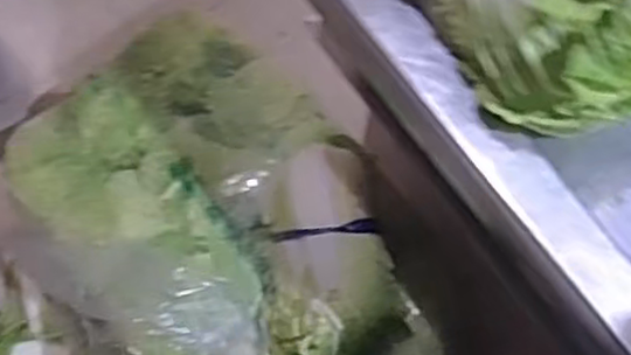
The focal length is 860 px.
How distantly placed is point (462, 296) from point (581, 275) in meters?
0.671

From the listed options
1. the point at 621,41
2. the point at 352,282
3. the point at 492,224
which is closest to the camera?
the point at 621,41

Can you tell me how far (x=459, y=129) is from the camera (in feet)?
2.191

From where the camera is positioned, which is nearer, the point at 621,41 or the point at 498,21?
the point at 621,41

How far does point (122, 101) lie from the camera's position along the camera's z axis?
4.211 feet

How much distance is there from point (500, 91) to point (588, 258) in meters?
0.144

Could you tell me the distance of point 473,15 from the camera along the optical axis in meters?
0.612

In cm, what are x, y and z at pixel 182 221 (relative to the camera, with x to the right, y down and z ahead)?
(-18.3, 6.3, 124.2)

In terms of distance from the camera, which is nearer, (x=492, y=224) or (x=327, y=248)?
(x=492, y=224)

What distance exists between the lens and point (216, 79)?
1.288m

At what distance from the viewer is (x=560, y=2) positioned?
547 mm

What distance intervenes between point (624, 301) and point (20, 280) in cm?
110.5

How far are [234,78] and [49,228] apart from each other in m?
0.335

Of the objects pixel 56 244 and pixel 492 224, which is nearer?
pixel 492 224

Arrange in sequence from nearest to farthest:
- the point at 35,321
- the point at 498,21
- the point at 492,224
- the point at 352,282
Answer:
the point at 498,21, the point at 492,224, the point at 352,282, the point at 35,321

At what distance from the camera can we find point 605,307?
0.618 m

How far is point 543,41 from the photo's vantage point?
58.8cm

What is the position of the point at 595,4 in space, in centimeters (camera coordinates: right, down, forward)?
(18.0, -11.2, 54.1)

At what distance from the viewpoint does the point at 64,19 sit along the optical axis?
1620mm

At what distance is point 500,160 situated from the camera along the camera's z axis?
65.8 centimetres

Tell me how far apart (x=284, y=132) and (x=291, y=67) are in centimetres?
41.5

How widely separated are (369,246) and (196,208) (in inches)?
11.51

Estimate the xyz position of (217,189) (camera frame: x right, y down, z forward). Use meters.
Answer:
(-0.135, 0.019, 1.243)
